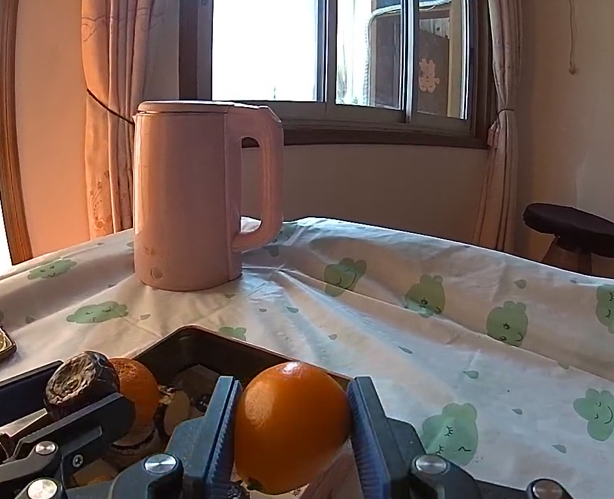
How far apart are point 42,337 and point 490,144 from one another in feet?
7.787

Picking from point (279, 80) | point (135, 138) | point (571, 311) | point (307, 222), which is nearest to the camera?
point (571, 311)

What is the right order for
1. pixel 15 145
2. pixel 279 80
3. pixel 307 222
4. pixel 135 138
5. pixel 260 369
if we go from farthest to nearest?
pixel 279 80, pixel 15 145, pixel 307 222, pixel 135 138, pixel 260 369

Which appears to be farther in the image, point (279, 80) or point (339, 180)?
point (339, 180)

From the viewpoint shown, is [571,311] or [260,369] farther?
[571,311]

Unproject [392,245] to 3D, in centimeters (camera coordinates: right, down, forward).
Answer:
(9.9, -0.5, 45.7)

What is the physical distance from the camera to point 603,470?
7.51 inches

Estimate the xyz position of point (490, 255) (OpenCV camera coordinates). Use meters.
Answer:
(0.207, 0.004, 0.417)

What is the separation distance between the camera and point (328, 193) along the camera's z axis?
1.533 metres

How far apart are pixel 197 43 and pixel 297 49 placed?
0.467 metres

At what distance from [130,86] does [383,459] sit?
1048mm

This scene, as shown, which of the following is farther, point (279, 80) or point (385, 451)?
point (279, 80)

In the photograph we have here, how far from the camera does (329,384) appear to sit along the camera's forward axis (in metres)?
0.107

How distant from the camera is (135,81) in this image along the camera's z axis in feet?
2.920

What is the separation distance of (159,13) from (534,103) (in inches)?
87.87

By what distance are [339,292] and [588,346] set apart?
27.3 centimetres

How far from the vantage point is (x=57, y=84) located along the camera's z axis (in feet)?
2.756

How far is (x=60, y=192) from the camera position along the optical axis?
939 millimetres

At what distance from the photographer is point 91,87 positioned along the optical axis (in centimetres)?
86.7

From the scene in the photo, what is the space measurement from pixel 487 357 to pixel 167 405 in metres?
0.275

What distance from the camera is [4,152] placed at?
818mm

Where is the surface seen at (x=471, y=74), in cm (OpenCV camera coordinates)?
(95.4, -102.7, 201.9)

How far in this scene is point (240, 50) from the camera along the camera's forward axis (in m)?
1.257
